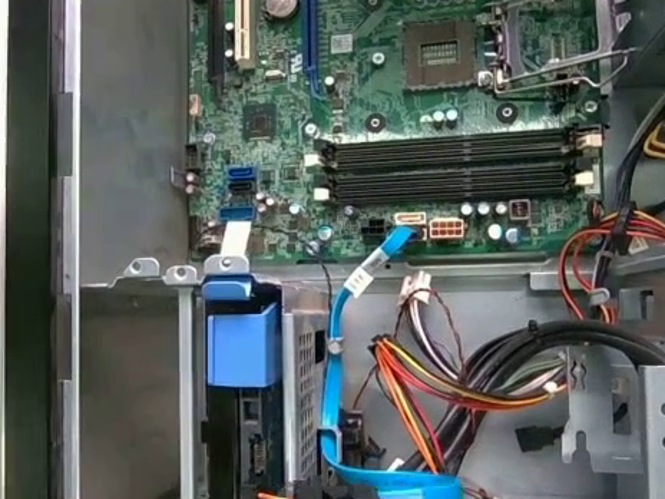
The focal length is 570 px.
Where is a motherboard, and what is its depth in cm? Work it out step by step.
Location: (383, 82)
Endpoints: (189, 98), (601, 98)
Apparent span = 601 - 189 = 412 px
Real span ≈ 24.3 cm
Depth = focal length * real span / apparent span = 570 * 24.3 / 412 = 33.6 cm
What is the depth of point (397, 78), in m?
0.34
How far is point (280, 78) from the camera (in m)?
0.35
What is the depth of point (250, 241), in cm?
35.1
